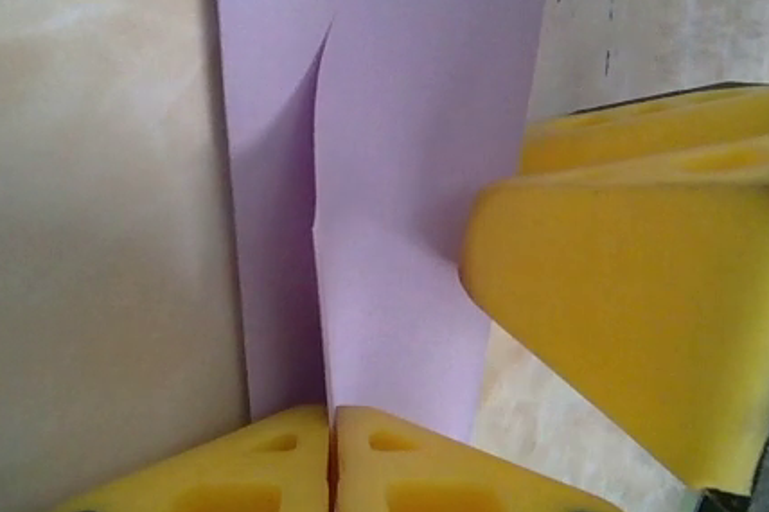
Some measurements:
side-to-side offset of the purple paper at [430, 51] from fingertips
Approximately 0.5 inches right.
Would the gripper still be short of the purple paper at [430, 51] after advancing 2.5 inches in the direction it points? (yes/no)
No
